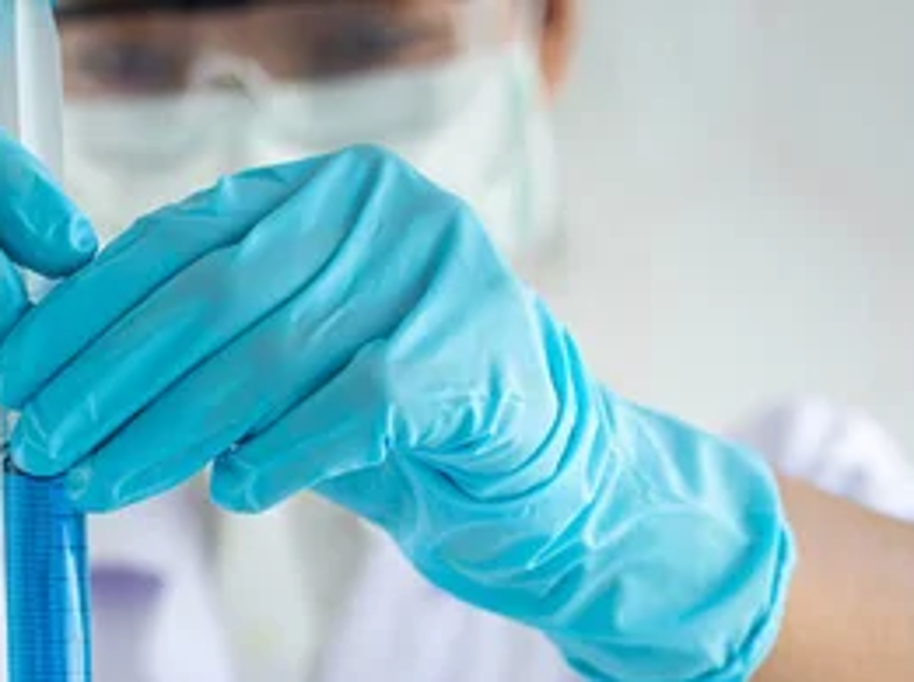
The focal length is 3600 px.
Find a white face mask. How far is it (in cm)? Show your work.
Location: (330, 117)
Edge pixels: (64, 145), (551, 134)
Span in pixels = sqrt((551 - 64)^2 + (145 - 134)^2) = 487 px
Actual span ≈ 16.5 cm
Distance from the camera = focal length * actual span / span in pixels = 3600 * 16.5 / 487 = 122.0 cm
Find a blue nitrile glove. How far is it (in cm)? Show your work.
Location: (407, 417)
Edge pixels: (85, 271), (786, 592)
Span in pixels = sqrt((786 - 85)^2 + (592 - 271)^2) = 771 px
Actual span ≈ 17.4 cm
Distance from the camera = focal length * actual span / span in pixels = 3600 * 17.4 / 771 = 81.2 cm
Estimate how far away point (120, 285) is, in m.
0.79
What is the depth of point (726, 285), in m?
1.42
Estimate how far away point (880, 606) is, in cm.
95.3
